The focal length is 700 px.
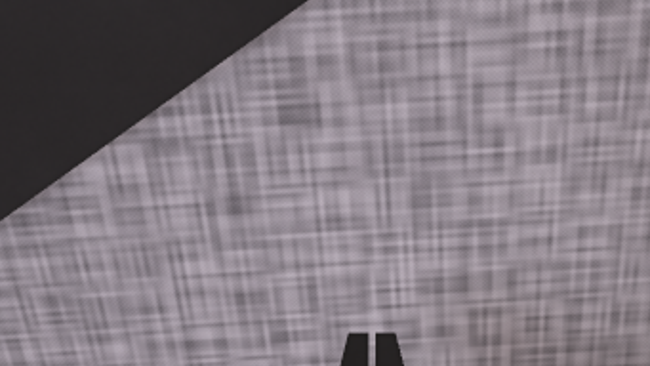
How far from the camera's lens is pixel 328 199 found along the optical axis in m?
0.138

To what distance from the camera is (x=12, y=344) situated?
15.6 centimetres

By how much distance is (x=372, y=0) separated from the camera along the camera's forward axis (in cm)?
12.1

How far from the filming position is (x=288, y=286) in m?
0.147

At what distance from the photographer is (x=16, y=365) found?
0.159 metres

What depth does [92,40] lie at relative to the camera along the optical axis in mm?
125

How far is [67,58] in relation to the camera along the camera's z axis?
0.127 meters

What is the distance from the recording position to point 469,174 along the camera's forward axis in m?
0.134

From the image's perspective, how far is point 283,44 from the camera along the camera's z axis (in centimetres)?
12.5
